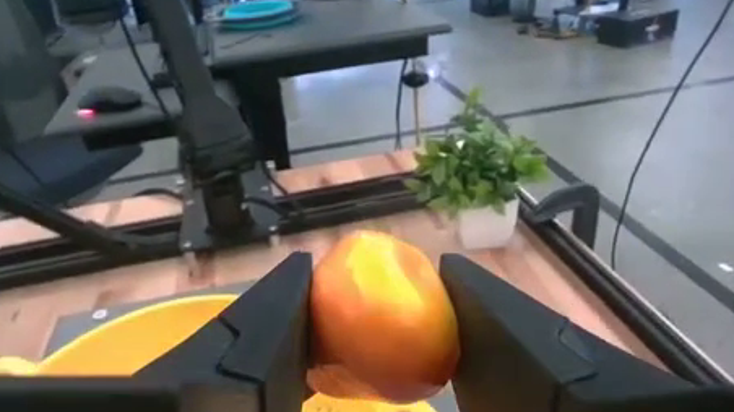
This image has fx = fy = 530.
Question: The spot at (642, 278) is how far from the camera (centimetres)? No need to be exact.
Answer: 182 centimetres

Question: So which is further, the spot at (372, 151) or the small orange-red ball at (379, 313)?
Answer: the spot at (372, 151)

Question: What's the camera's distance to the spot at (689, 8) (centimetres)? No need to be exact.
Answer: 458 centimetres

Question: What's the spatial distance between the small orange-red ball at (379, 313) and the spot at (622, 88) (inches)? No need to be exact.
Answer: 142 inches

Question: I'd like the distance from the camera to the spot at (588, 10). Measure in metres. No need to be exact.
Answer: 4.24 metres

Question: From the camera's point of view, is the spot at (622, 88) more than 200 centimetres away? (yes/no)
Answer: yes

